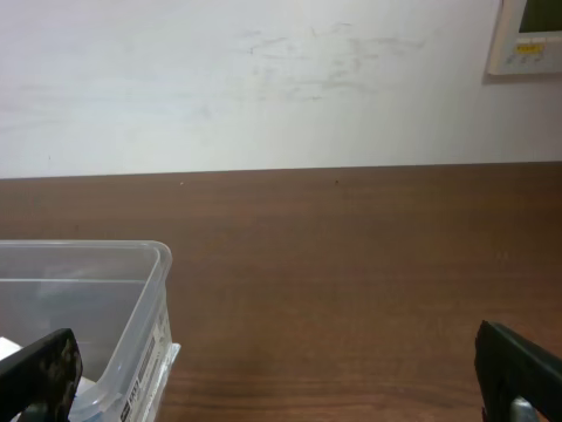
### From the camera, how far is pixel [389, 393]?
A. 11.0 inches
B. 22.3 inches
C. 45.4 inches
A

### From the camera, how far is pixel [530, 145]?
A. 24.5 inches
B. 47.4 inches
A

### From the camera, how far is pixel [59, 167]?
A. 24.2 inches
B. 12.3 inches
A

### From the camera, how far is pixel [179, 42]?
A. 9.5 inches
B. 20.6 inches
B

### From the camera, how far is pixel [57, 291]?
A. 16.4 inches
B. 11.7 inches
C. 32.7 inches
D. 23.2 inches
B

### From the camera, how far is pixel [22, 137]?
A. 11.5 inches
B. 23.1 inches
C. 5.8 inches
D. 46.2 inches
B

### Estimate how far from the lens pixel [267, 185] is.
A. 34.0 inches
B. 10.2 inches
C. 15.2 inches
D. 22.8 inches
D

